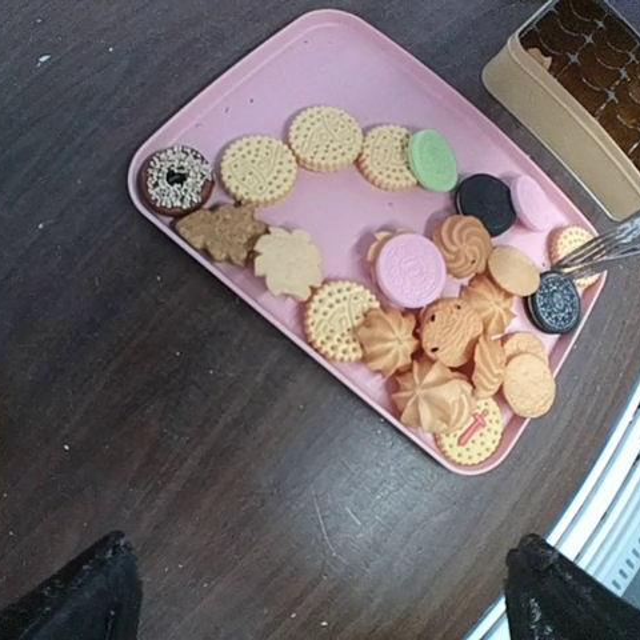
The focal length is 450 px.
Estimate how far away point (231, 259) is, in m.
0.25
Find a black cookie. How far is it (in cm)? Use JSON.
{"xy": [555, 304], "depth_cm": 28.8}
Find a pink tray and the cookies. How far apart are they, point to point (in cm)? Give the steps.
Pink tray: pixel (319, 55), depth ≈ 28.7 cm
Cookies: pixel (415, 268), depth ≈ 26.2 cm
Offset in the image plane ≈ 17.5 cm
Depth offset = 28.7 - 26.2 = 2.5 cm
Straight-line distance = √(offset in the image plane² + depth offset²) = √(17.5² + 2.5²) = 17.7 cm
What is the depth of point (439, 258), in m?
0.27
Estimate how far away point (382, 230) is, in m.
0.28
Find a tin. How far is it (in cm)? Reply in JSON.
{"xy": [600, 94], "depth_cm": 29.1}
